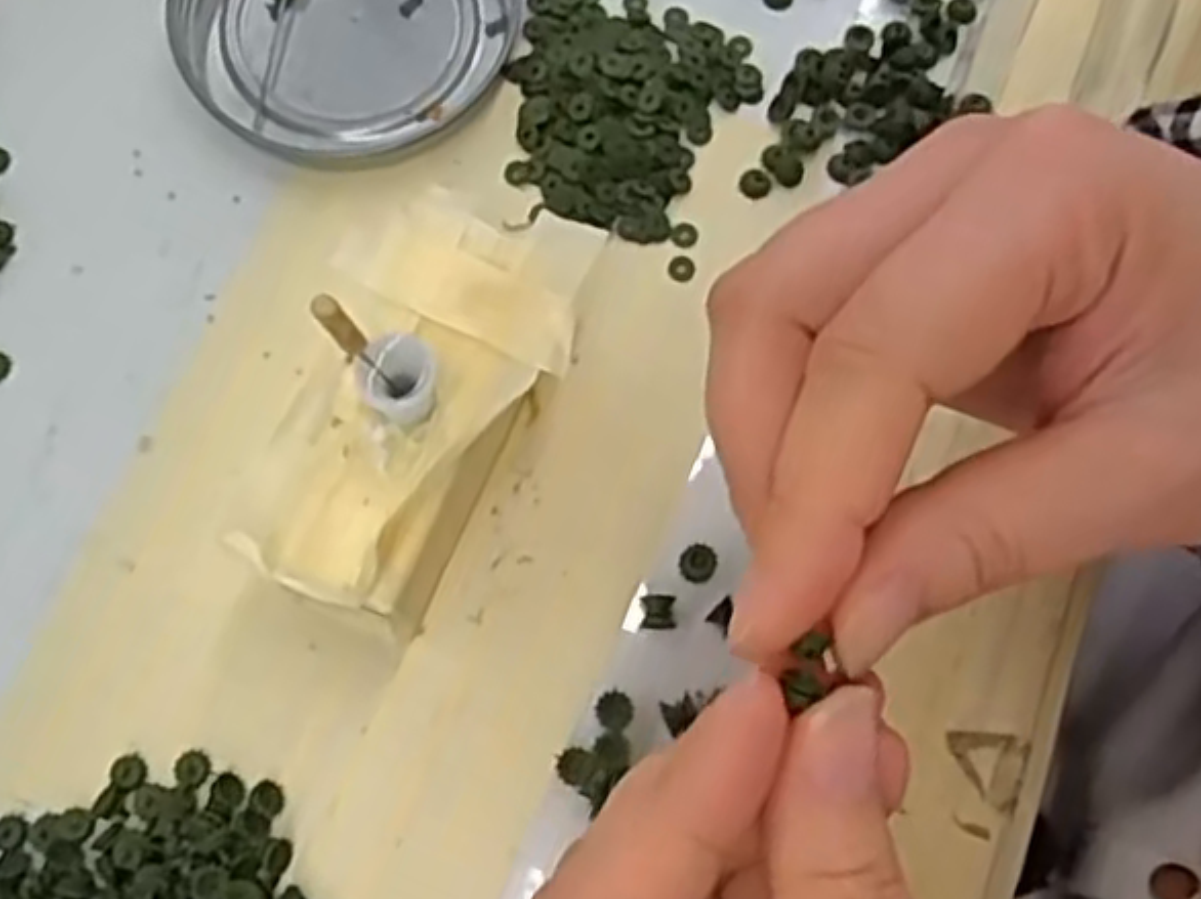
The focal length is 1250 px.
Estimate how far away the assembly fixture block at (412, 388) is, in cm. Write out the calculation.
Opposite edges: (481, 216), (327, 608)
Actual size ≈ 8.5 cm
Apparent size = √((481 − 327)² + (608 − 216)²) = 421 px
Depth = focal length × actual size ÷ apparent size = 1250 × 8.5 ÷ 421 = 25.2 cm
